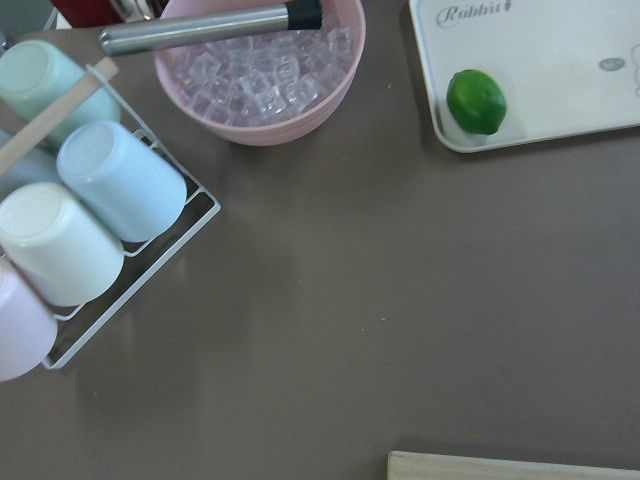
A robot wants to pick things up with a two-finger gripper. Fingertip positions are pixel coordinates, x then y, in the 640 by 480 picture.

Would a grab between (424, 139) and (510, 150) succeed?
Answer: No

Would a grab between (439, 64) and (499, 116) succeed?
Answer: No

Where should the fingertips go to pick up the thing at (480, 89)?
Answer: [[451, 75], [494, 145]]

